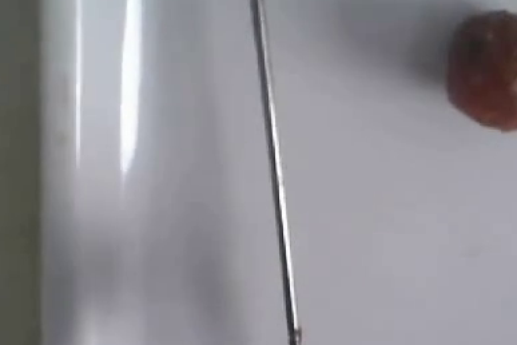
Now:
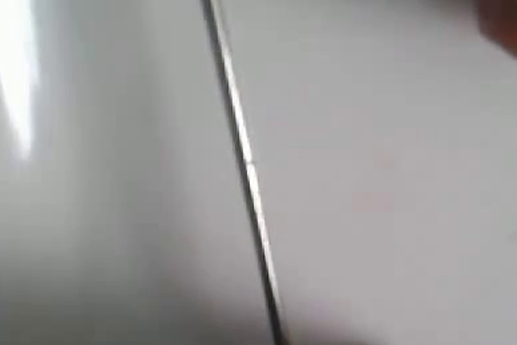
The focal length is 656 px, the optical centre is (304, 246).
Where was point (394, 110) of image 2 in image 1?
[387, 152]
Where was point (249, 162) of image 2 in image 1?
[280, 184]
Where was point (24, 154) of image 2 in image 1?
[121, 169]
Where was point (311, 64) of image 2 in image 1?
[330, 116]
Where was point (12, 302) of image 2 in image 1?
[93, 283]
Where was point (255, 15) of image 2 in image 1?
[294, 81]
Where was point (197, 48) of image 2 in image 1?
[251, 101]
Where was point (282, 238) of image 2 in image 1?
[300, 242]
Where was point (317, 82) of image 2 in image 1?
[333, 129]
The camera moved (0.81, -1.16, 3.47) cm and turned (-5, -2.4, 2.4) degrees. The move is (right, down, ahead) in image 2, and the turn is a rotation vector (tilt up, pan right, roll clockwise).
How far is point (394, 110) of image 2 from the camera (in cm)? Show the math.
In image 1: (387, 152)
Lens distortion: small
Without the rotation = (387, 152) rotated by (5, 2.4, -2.4) degrees = (411, 88)
Parallax in y = 88 − 110 = -22 px
Pixels from centre = 88 − 246 = -158 px
Depth = (focal length × move down − pixels from centre × move ahead) / parallax = (656 × (-1.16) − (-158) × 3.47) / (-22) = (-760.96 − (-548.26)) / (-22) = -212.7 / (-22) = 9.7 cm
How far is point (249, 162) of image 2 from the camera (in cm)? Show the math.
In image 1: (280, 184)
Lens distortion: small
Without the rotation = (280, 184) rotated by (5, 2.4, -2.4) degrees = (304, 126)
Parallax in x = 304 − 249 = 55 px
Pixels from centre = 304 − 304 = 0 px
Depth = (focal length × move right − pixels from centre × move ahead) / parallax = (656 × 0.81 − 0 × 3.47) / 55 = (531.36 − 0) / 55 = 531.36 / 55 = 9.7 cm
